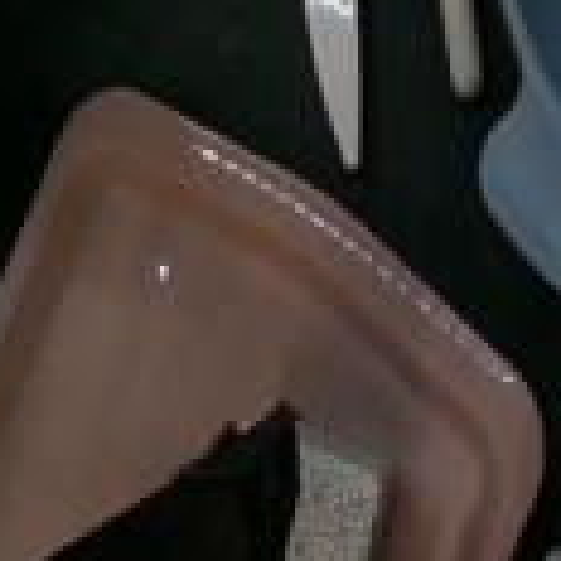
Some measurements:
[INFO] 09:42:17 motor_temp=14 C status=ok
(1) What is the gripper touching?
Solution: A speckled, light grey block
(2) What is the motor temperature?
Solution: 14 C
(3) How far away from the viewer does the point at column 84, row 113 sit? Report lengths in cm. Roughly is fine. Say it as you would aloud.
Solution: Twenty-five centimetres
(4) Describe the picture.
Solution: A pinkish tray with a speckled grey block in it sits on a dark surface, near a knife-like blade, a pale rod-shaped item and part of a blue object, with a black shape at the bottom.
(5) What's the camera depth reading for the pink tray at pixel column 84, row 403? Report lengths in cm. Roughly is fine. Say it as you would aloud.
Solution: Twenty-five centimetres
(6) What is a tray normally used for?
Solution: It is used for holding or carrying things.
